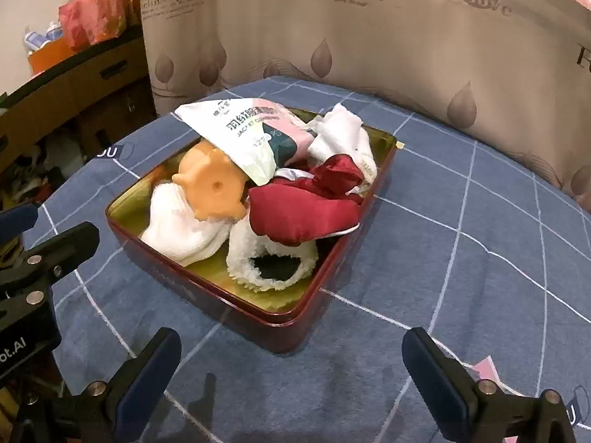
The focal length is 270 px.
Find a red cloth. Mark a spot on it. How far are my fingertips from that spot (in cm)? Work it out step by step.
Where the fingertips would meet: pixel (294, 326), depth ~ 12.9 cm
Red cloth: pixel (301, 210), depth ~ 15.2 cm
Ahead = object depth - fingertip depth = 15.2 - 12.9 = 2.3 cm
Right of the fingertips ~ 0.4 cm
Down from the fingertips ~ -6.0 cm
Total distance = sqrt(ahead**2 + right**2 + down**2) = sqrt(2.3**2 + 0.4**2 + (-6.0)**2) = 6.4 cm
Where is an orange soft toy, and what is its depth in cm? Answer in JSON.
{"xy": [213, 182], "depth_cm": 16.8}
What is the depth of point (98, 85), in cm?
51.8
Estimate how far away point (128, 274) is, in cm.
19.6
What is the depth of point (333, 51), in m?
0.415
